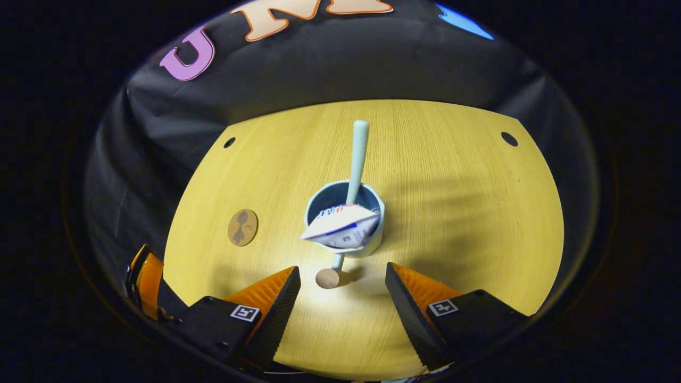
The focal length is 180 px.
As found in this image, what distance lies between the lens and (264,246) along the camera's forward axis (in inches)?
10.64

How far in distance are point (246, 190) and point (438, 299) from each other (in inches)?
15.71

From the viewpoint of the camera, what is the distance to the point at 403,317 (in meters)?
0.08

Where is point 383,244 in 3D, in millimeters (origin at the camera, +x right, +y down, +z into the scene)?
(62, 79, 231)

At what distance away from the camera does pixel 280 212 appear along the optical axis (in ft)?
0.98

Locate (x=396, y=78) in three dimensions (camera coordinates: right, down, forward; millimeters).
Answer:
(140, -336, 318)

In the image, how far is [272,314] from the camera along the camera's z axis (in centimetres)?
6.7

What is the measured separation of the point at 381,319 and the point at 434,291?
0.15m

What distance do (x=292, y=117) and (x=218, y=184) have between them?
31.0 cm

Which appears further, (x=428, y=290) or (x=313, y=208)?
(x=313, y=208)

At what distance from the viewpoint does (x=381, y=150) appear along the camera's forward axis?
31.4cm

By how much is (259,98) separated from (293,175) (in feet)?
1.20

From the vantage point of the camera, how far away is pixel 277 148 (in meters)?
0.39

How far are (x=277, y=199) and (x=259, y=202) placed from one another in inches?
1.76

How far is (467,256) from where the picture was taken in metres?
0.19

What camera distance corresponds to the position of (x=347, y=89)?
0.38m

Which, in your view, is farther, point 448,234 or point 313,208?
point 448,234

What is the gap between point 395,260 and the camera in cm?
21.6

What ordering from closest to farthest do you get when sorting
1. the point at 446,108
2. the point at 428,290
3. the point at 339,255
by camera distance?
the point at 428,290, the point at 339,255, the point at 446,108

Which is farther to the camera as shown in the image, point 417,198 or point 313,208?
point 417,198

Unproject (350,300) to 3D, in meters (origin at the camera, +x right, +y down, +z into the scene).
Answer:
(0.014, 0.169, 0.199)

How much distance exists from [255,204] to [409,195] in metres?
0.30

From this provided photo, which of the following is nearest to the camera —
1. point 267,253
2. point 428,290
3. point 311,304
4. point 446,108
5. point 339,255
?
point 428,290
